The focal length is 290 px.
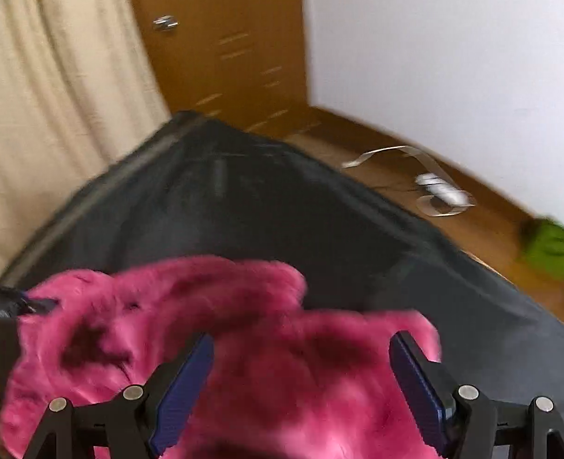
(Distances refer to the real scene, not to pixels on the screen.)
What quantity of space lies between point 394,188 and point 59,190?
155.2 cm

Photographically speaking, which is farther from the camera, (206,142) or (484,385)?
(206,142)

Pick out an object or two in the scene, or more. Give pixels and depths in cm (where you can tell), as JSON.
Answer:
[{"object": "white wall", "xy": [483, 46], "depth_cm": 77.7}, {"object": "garment", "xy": [297, 396]}, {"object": "wooden door", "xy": [222, 14], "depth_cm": 102.1}]

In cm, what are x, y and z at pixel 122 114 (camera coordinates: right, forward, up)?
(-57.6, 86.0, 42.2)

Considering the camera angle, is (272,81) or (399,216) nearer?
(399,216)

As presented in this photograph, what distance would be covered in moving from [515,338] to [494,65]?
1.145m

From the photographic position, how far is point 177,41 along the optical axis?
3.184ft

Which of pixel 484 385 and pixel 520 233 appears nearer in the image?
pixel 484 385

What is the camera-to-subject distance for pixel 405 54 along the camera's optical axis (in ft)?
3.572

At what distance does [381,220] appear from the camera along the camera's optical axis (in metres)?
0.360

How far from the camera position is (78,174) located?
0.868m

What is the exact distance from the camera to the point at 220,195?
0.438 meters

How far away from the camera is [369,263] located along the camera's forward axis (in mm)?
325

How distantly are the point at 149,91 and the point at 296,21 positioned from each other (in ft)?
3.027

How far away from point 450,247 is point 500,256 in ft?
3.737

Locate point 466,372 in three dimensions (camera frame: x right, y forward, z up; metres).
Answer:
(0.190, 0.225, -0.144)

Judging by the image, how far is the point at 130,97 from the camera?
845 millimetres

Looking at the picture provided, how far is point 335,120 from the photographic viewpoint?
1691 mm
